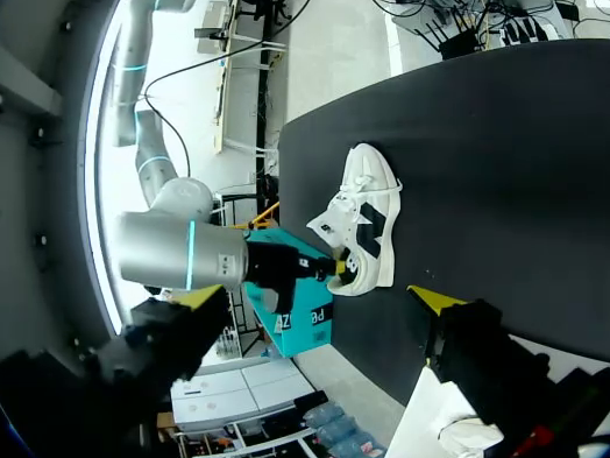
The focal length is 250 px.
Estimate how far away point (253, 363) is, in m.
2.929
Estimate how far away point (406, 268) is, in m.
0.417
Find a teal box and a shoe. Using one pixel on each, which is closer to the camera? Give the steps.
Teal box: at (300, 331), depth ≈ 61.0 cm
Shoe: at (357, 222), depth ≈ 42.0 cm
Comparison: 42.0 < 61.0
Closer: shoe
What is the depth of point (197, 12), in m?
2.565
